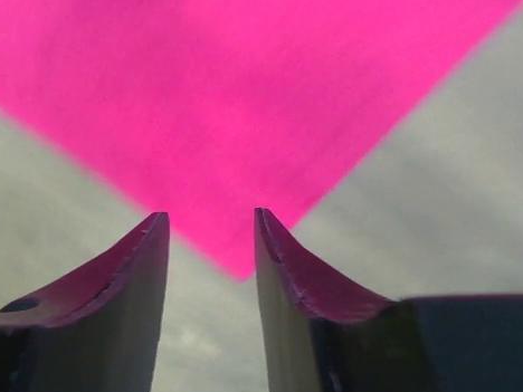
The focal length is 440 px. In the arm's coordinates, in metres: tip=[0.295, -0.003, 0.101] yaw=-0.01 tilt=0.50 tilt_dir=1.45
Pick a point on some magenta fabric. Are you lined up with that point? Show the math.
Magenta fabric: pixel (217, 46)
Spot straight below the gripper: (206, 141)
Error right in the picture ≈ 0.007 m
Error up in the picture ≈ 0.047 m
Picture right, in the arm's axes = (cos(yaw), sin(yaw)) = (cos(-0.01), sin(-0.01)) = (1.000, -0.010)
Picture up, in the arm's axes = (-sin(yaw), cos(yaw)) = (0.010, 1.000)
Move = error right · picture right + error up · picture up = 0.007 · (1.000, -0.010) + 0.047 · (0.010, 1.000) = (0.007, 0.047) m
Goal = tip + move = (0.295, -0.003) + (0.007, 0.047) = (0.302, 0.044) m
Distance to move = √(0.007² + 0.047²) = 0.048 m
Lined up (within 0.02 m)? 0.048 ≥ 0.02, so no
